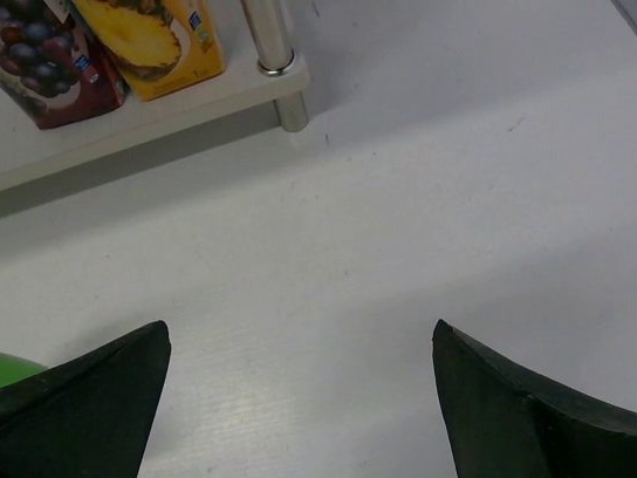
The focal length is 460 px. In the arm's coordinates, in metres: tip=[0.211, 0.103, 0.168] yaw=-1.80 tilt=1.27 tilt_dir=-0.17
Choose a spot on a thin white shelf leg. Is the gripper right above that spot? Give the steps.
Thin white shelf leg: at (278, 59)
Spot straight below the gripper: (355, 402)
Offset right in the image ≈ -0.041 m
Offset up in the image ≈ 0.227 m
Image right, in the arm's axes = (cos(yaw), sin(yaw)) = (cos(-1.80), sin(-1.80)) = (-0.227, -0.974)
Image up, in the arm's axes = (-sin(yaw), cos(yaw)) = (0.974, -0.227)
Move = offset right × image right + offset up × image up = -0.041 × (-0.227, -0.974) + 0.227 × (0.974, -0.227) = (0.230, -0.012) m
New position = tip + move = (0.211, 0.103) + (0.230, -0.012) = (0.441, 0.091) m
Distance to move = √(0.230² + (-0.012)²) = 0.230 m
Lined up (within 0.02 m)? 0.230 ≥ 0.02, so no
